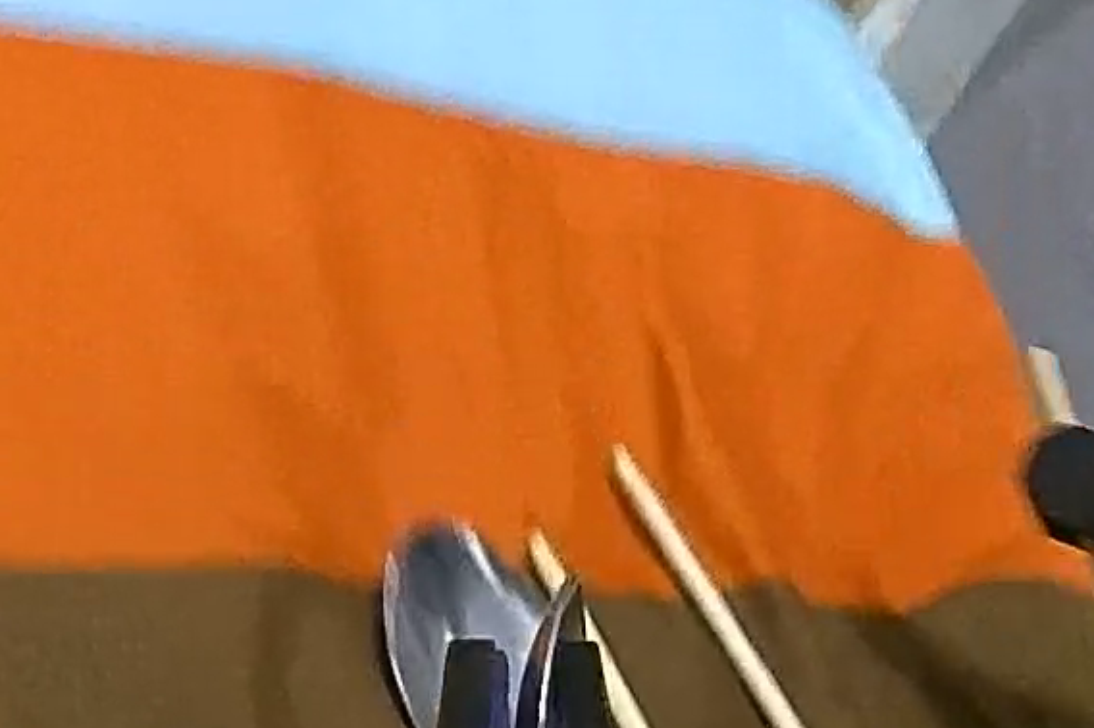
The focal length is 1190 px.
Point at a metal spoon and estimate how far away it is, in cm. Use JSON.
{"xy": [443, 580], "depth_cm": 20.9}
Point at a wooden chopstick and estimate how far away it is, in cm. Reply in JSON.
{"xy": [636, 494], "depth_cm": 25.5}
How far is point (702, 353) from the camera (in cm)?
30.0
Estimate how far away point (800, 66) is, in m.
0.437
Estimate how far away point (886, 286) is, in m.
0.363
